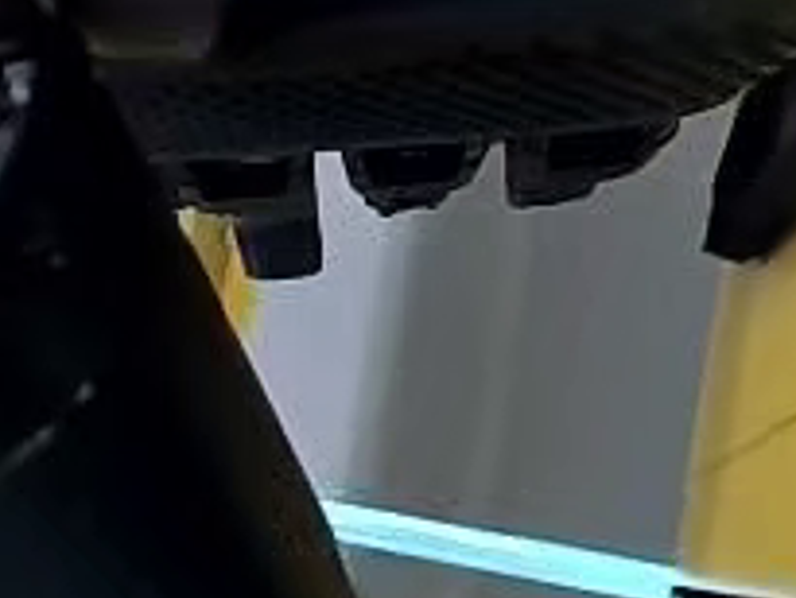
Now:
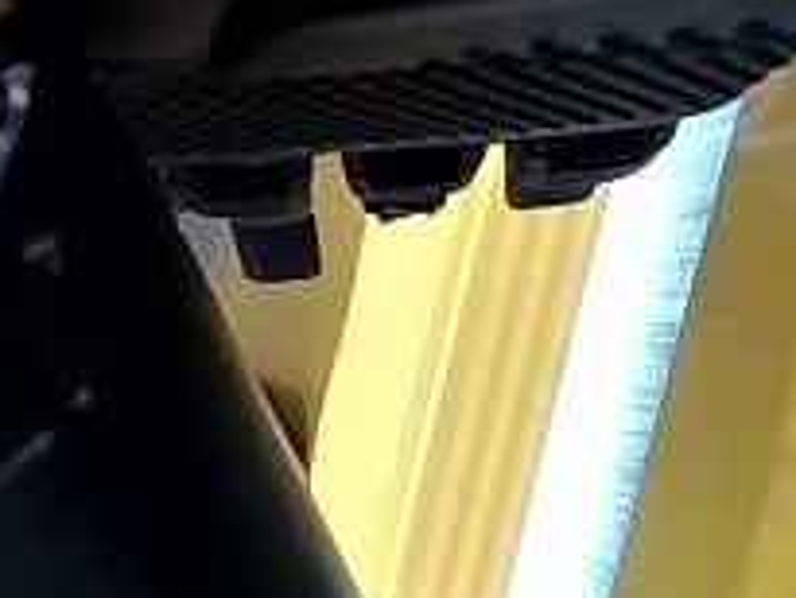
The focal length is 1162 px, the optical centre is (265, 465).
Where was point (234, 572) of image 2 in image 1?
on the gripper
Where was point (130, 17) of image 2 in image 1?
on the gripper
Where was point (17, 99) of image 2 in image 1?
on the gripper
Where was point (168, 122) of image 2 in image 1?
on the gripper
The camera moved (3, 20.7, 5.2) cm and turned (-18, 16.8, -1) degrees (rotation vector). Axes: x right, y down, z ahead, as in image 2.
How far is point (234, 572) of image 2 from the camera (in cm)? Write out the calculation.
In image 1: it moves with the camera, so can't triangulate
Depth ≈ 6.9 cm
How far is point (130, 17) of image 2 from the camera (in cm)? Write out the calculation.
In image 1: it moves with the camera, so can't triangulate
Depth ≈ 6.3 cm
